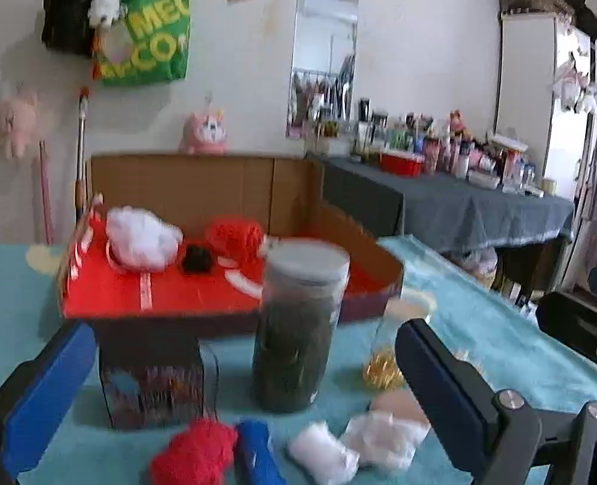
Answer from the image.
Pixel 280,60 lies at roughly 135 centimetres from the camera.
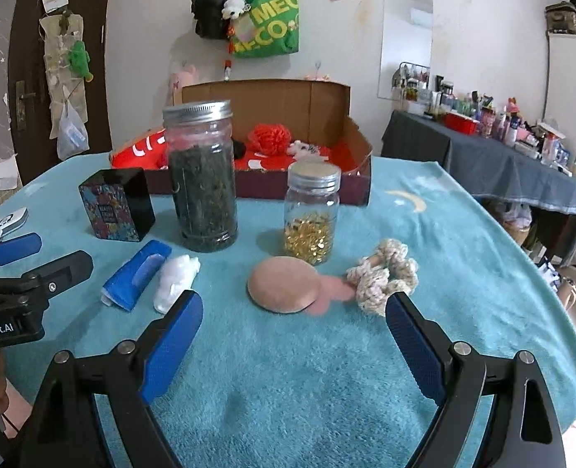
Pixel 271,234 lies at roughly 25 centimetres from the camera.
